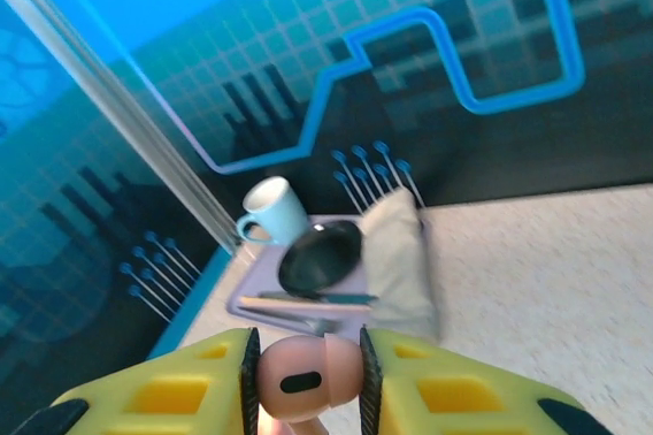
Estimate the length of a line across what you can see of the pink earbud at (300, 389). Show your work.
Actual size: about 1.8 cm
Opposite edges: (282, 420), (334, 335)
Size in the image = sqrt((334 - 282)^2 + (420 - 335)^2) = 100 px
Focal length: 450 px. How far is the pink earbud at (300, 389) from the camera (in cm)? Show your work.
Distance = focal length * actual size / size in the image = 450 * 1.8 / 100 = 8.1 cm
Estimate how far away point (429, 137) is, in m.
0.61
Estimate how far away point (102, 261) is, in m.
0.75
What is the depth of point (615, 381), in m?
0.39
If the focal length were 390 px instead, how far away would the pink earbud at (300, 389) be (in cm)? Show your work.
Distance = focal length * actual size / size in the image = 390 * 1.8 / 100 = 7.0 cm
